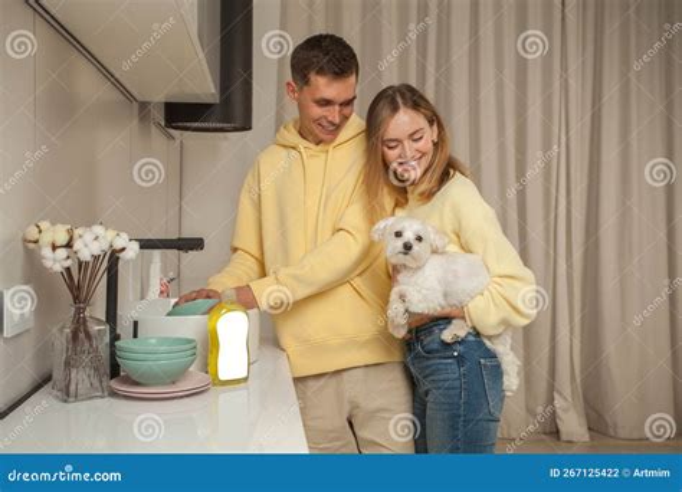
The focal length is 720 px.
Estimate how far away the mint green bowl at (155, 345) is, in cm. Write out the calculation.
Opposite edges: (115, 345), (196, 345)
Actual size ≈ 11.0 cm
Size in pixels = 196 − 115 = 81 px
Depth = focal length × actual size ÷ size in pixels = 720 × 11.0 ÷ 81 = 97.8 cm
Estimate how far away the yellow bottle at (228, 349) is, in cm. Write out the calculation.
Opposite edges: (228, 304), (228, 384)
Actual size ≈ 11.8 cm
Size in pixels = 384 − 304 = 80 px
Depth = focal length × actual size ÷ size in pixels = 720 × 11.8 ÷ 80 = 106.2 cm
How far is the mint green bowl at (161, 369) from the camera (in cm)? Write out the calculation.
Opposite edges: (118, 364), (193, 362)
Actual size ≈ 9.8 cm
Size in pixels = √((193 − 118)² + (364 − 362)²) = 75 px
Depth = focal length × actual size ÷ size in pixels = 720 × 9.8 ÷ 75 = 94.1 cm
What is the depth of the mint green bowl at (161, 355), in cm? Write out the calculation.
Opposite edges: (116, 356), (196, 355)
Actual size ≈ 10.4 cm
Size in pixels = √((196 − 116)² + (356 − 355)²) = 80 px
Depth = focal length × actual size ÷ size in pixels = 720 × 10.4 ÷ 80 = 93.6 cm
